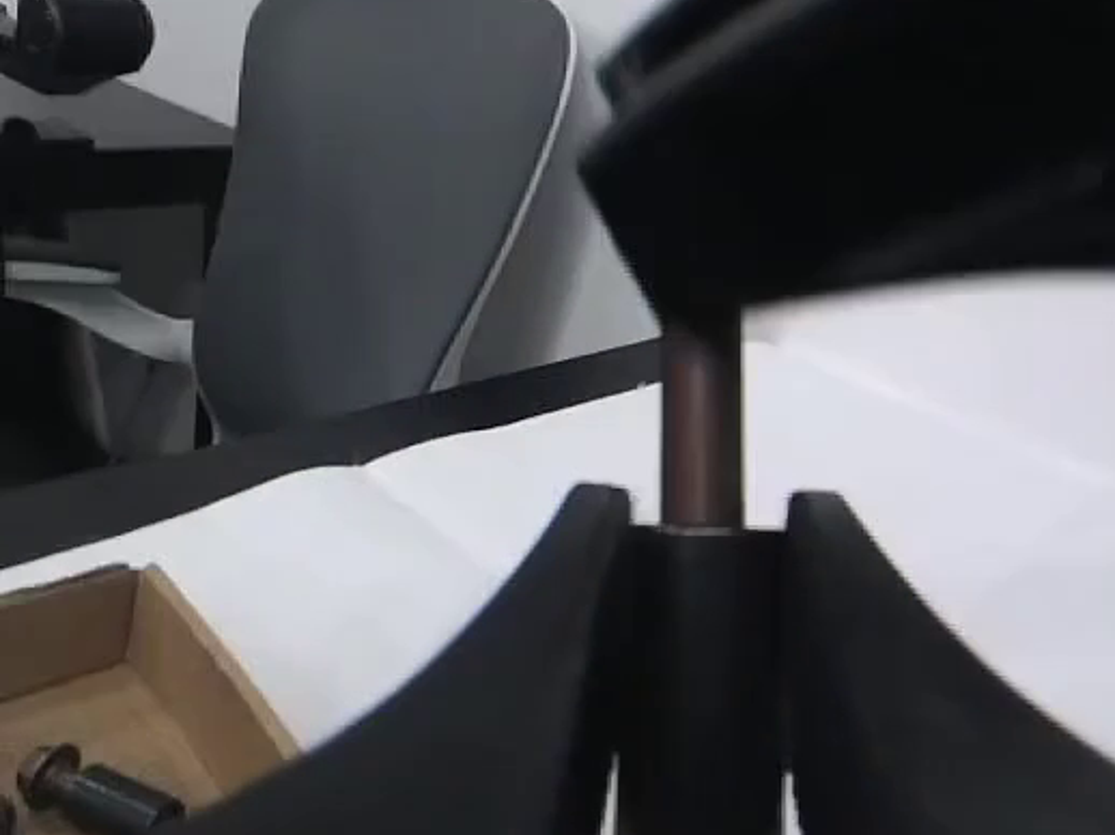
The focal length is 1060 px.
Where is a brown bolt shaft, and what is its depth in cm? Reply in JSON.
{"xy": [694, 427], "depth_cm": 11.0}
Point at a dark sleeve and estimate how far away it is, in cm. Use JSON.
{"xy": [700, 640], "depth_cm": 10.3}
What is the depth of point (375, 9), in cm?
105.9
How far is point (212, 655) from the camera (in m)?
0.370
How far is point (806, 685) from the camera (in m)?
0.098
